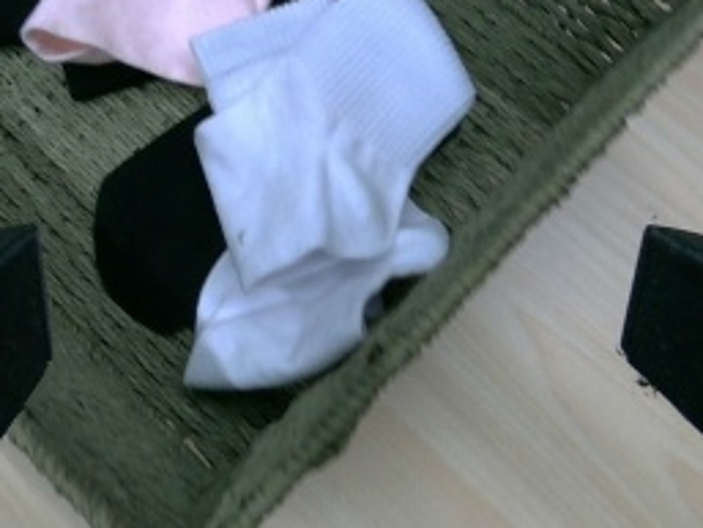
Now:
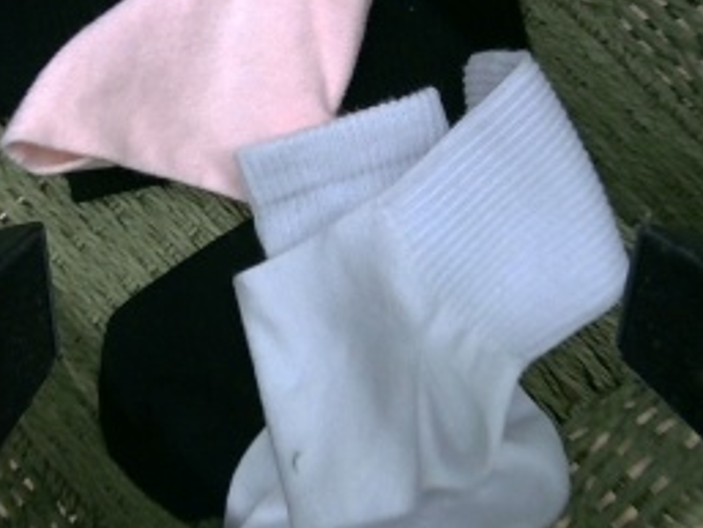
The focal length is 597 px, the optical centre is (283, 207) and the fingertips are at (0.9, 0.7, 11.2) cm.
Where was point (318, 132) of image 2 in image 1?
[249, 22]
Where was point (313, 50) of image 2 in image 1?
out of view
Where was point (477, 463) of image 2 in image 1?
[379, 239]
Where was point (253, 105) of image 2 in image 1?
[202, 15]
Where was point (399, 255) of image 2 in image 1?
[306, 85]
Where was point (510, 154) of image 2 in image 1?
[378, 13]
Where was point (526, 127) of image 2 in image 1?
out of view
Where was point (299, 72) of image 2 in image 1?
out of view
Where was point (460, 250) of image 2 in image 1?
[351, 81]
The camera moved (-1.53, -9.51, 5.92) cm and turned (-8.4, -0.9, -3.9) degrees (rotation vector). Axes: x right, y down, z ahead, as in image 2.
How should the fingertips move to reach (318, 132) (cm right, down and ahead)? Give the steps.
Match in image 1: (249, 22)
Lens distortion: small
Corrected for the turn = (249, 22) rotated by (8.4, 0.9, 3.9) degrees = (273, -81)
Shift in y = -81 - 132 = -213 px
Pixels from centre = -81 - 207 = -288 px
Depth = (focal length * move down - pixels from centre * move ahead) / shift = (597 * (-9.51) - (-288) * 5.92) / (-213) = (-5677.47 - (-1704.96)) / (-213) = -3972.51 / (-213) = 18.7 cm
Right of the camera = (x - centre x) * depth / focal length = (318 - 283) * 18.7 / 597 = 1.1 cm
Down from the camera = (y - centre y) * depth / focal length = (132 - 207) * 18.7 / 597 = -2.3 cm
Offset = (right, down, depth) - fingertips = (1.1, -2.3, 18.7) - (0.9, 0.7, 11.2) = (0.2, -3.0, 7.5) cm
Between the fingers? no
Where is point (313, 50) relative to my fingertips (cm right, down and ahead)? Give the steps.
Match in image 1: out of view, so can't triangulate
Depth ≈ 19.8 cm
Right of the camera = (x - centre x) * depth / focal length = (313 - 283) * 19.8 / 597 = 1.0 cm
Down from the camera = (y - centre y) * depth / focal length = (50 - 207) * 19.8 / 597 = -5.2 cm
Offset = (right, down, depth) - fingertips = (1.0, -5.2, 19.8) - (0.9, 0.7, 11.2) = (0.1, -5.9, 8.6) cm
Between the fingers? no
